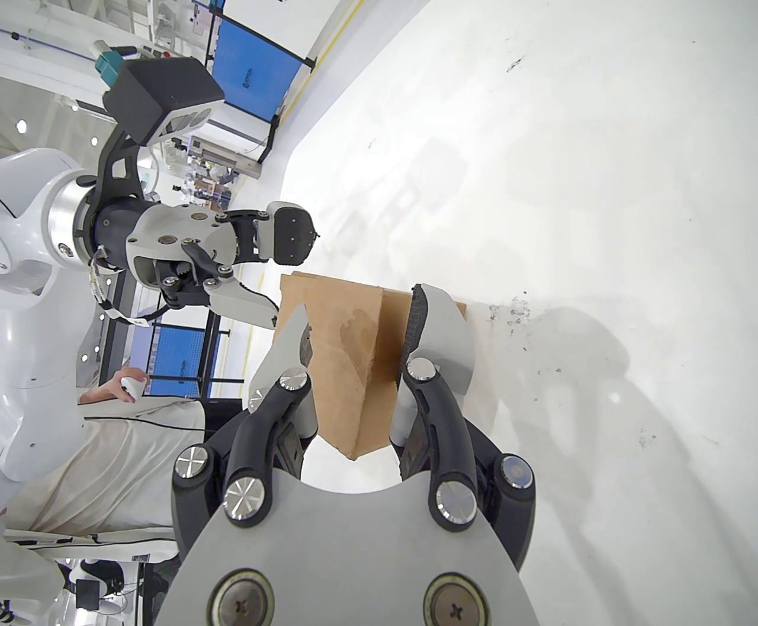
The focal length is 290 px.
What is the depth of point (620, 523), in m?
0.102
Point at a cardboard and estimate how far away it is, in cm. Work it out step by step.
Position in the image: (359, 322)
Endpoints: (323, 438), (347, 282)
Apparent size = √((347 - 323)² + (438 - 282)²) = 158 px
True size ≈ 7.8 cm
Distance from the camera = focal length · true size / apparent size = 290 · 7.8 / 158 = 14.3 cm
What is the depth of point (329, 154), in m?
0.456
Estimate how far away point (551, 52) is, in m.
0.156
